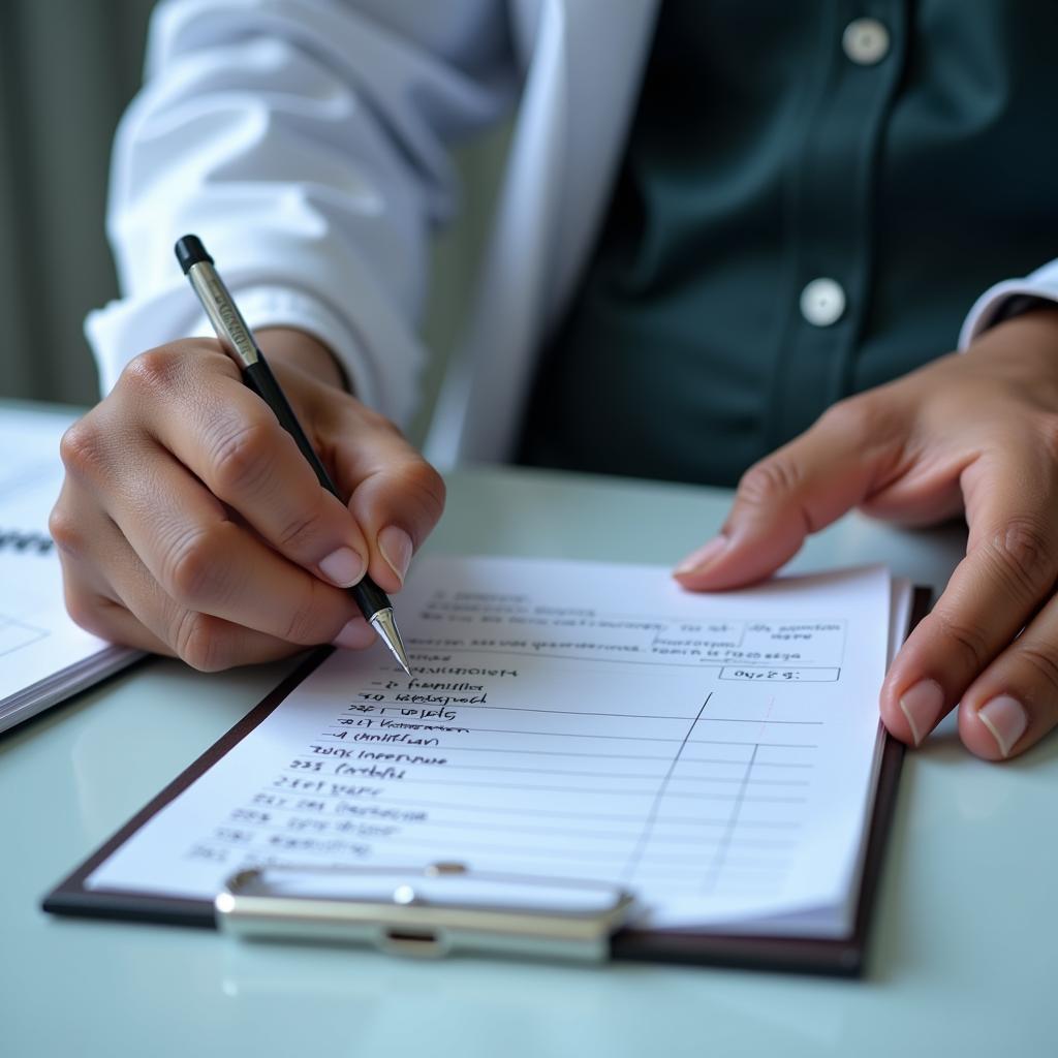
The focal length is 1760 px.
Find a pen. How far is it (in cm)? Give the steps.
Position in the image: (280, 406)
Endpoints: (185, 235), (410, 673)
Size in pixels = sqrt((410 - 185)**2 + (673 - 235)**2) = 492 px
Physical size ~ 13.4 cm
Depth = focal length * physical size / size in pixels = 1760 * 13.4 / 492 = 47.9 cm
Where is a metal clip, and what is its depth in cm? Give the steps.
Position in the image: (427, 911)
Endpoints: (214, 901), (626, 918)
Size in pixels = sqrt((626 - 214)**2 + (918 - 901)**2) = 412 px
Physical size ~ 8.4 cm
Depth = focal length * physical size / size in pixels = 1760 * 8.4 / 412 = 35.9 cm
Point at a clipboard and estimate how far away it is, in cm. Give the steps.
Position in the image: (461, 905)
Endpoints: (61, 885), (868, 911)
Size in pixels = sqrt((868 - 61)**2 + (911 - 885)**2) = 807 px
Physical size ~ 16.4 cm
Depth = focal length * physical size / size in pixels = 1760 * 16.4 / 807 = 35.8 cm
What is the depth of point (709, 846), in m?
0.374
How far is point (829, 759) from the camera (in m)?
0.406
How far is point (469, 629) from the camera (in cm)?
49.6
